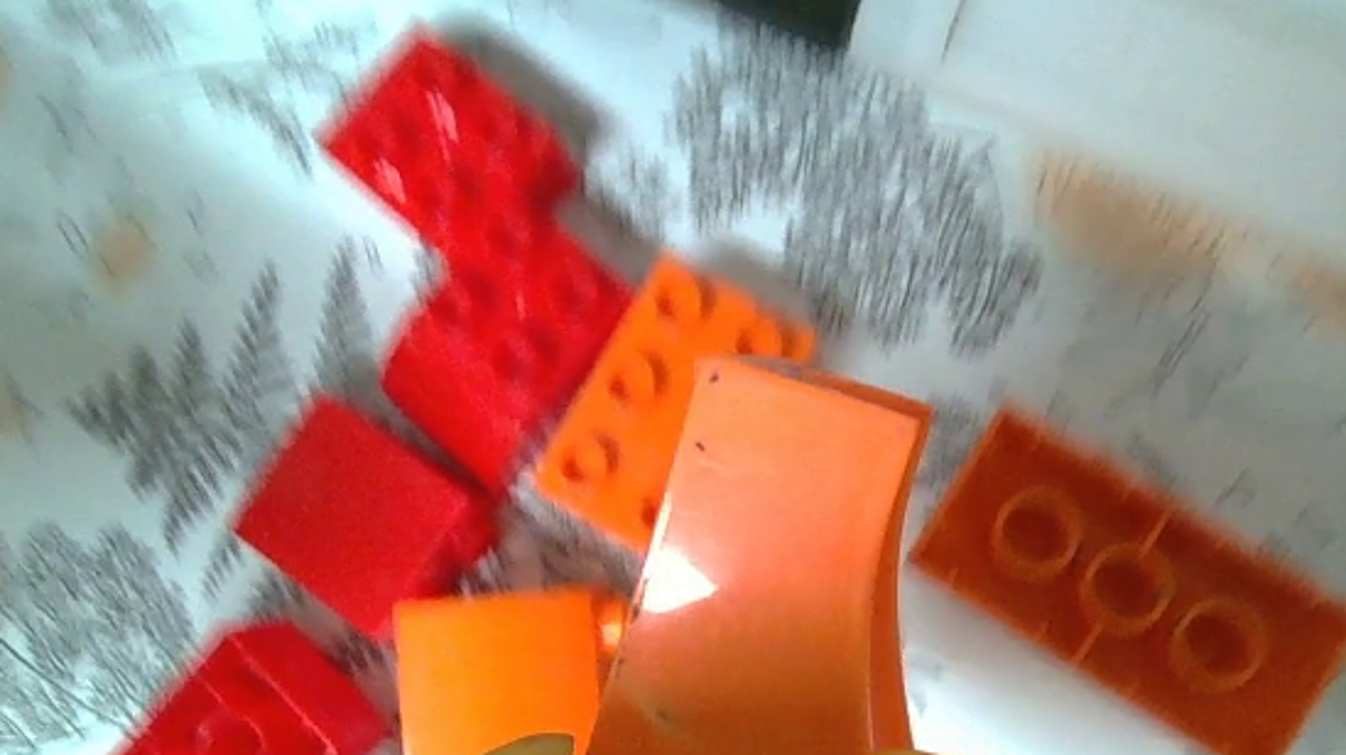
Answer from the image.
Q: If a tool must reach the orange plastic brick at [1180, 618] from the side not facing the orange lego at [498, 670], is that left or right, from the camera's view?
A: right
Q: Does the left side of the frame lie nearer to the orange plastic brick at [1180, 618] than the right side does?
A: no
